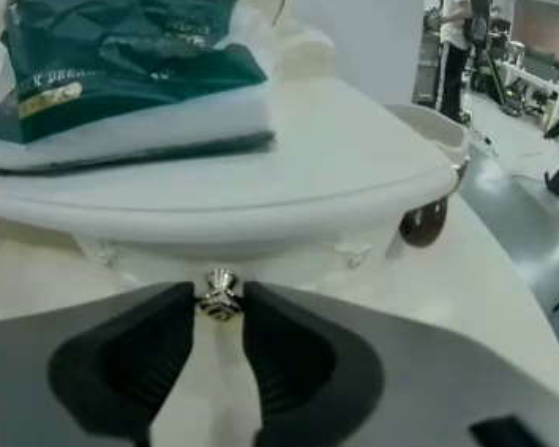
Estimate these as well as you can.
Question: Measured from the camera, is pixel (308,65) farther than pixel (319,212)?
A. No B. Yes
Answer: B. Yes

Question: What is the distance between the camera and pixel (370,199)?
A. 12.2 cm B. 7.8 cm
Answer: B. 7.8 cm

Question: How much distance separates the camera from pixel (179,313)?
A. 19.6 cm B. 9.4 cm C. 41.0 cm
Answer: B. 9.4 cm

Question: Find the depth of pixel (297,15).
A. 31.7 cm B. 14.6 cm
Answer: B. 14.6 cm

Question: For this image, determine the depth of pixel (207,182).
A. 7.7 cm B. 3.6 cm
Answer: A. 7.7 cm

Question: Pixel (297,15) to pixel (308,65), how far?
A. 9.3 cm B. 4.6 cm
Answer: B. 4.6 cm

